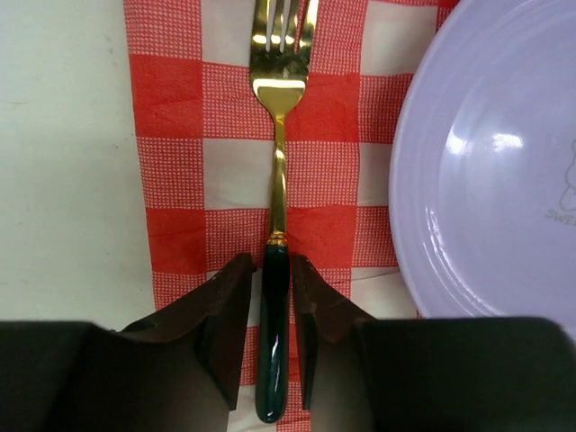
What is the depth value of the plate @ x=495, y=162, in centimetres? about 15.5 centimetres
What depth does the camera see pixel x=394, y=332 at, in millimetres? about 33 millimetres
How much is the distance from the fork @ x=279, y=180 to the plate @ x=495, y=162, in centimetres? about 9.7 centimetres
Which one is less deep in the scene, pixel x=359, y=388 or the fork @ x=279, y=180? pixel x=359, y=388
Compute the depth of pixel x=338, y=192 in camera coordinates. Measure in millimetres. about 150 millimetres
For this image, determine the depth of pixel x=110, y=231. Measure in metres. about 0.168 metres
